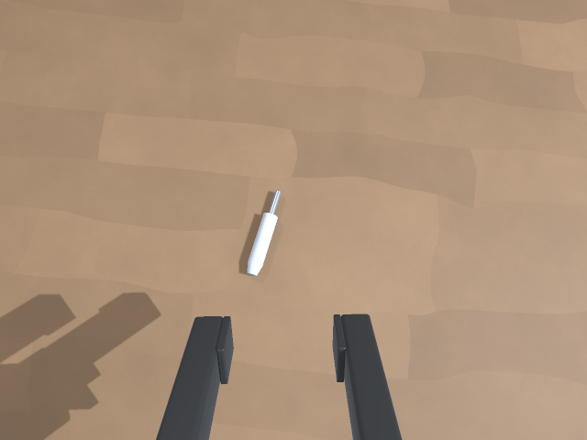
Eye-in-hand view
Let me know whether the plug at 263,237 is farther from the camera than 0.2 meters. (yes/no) Yes
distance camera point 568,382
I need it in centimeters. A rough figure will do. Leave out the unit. 26
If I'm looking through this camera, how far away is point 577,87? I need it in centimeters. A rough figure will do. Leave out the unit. 32
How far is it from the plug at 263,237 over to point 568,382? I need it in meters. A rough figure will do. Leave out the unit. 0.21
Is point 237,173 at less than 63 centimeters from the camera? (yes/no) Yes
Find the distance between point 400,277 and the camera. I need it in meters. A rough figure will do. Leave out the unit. 0.27
